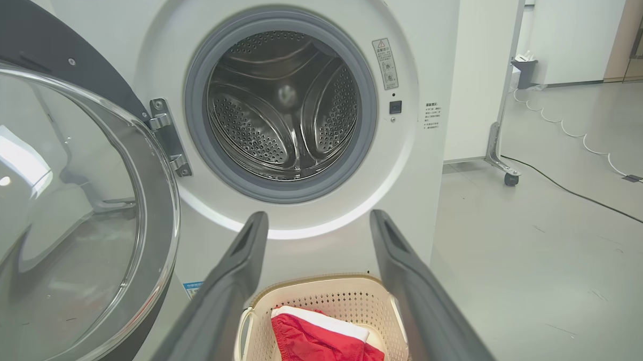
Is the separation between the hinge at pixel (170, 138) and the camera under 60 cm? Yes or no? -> yes
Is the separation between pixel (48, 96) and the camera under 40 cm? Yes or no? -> yes
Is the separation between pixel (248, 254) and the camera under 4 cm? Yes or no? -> no
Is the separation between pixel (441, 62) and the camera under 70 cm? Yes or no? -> yes
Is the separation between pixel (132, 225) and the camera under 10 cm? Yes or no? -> no
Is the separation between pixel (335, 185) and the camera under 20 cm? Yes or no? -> no
